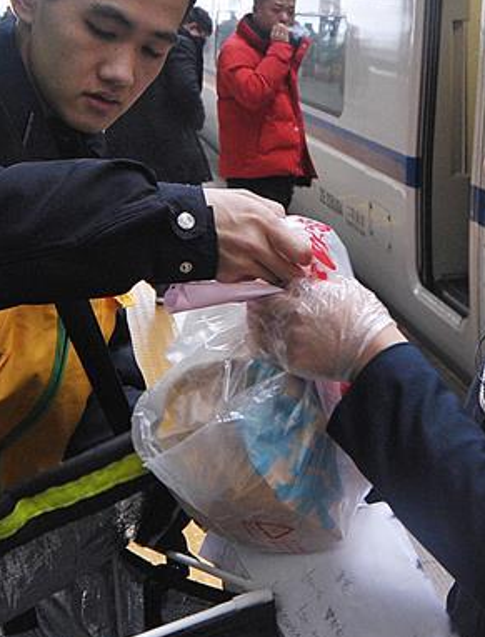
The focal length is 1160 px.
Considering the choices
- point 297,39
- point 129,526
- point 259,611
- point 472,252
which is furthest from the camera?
point 297,39

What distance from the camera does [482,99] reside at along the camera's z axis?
4.00 meters

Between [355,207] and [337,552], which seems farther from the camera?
[355,207]

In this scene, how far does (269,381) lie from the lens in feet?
4.08

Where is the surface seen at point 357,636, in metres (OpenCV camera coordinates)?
(0.11, 0.31, 1.17)

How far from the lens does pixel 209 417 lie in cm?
124

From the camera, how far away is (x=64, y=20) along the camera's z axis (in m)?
1.41

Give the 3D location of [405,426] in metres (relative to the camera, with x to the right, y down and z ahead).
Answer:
(0.16, 0.10, 1.12)

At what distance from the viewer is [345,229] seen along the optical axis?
6.75m

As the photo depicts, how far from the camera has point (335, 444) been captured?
4.07 feet

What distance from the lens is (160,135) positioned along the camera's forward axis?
5.60 meters

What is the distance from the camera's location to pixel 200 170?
19.1ft

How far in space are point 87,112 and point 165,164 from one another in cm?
415

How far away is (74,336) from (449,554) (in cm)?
51

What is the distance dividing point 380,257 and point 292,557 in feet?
15.9

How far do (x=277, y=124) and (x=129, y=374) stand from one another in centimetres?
452

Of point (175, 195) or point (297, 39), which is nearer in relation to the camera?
point (175, 195)

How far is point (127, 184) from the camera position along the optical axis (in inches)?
46.1

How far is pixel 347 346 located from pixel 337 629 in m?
0.28

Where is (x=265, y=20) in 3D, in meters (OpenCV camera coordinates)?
(0.12, -1.53, 5.85)

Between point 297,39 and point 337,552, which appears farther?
point 297,39

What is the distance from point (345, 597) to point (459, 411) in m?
0.22

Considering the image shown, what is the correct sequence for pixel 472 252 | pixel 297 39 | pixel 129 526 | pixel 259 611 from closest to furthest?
1. pixel 259 611
2. pixel 129 526
3. pixel 472 252
4. pixel 297 39
